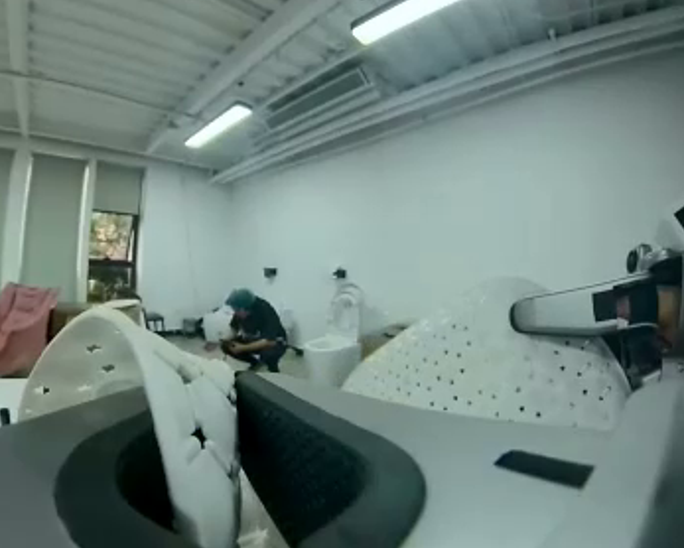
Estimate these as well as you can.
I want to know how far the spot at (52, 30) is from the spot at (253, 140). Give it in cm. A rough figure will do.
Around 288 cm.

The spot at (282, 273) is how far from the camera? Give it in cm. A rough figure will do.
About 406 cm.

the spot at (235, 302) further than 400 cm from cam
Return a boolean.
False

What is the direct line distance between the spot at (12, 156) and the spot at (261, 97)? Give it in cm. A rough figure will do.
I'd say 341 cm.

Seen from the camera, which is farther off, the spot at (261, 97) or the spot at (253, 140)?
That would be the spot at (253, 140).

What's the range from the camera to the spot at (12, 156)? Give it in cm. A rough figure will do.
I'd say 205 cm.

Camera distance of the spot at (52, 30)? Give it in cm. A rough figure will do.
Roughly 105 cm.

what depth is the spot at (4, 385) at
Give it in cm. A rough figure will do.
I'd estimate 74 cm.

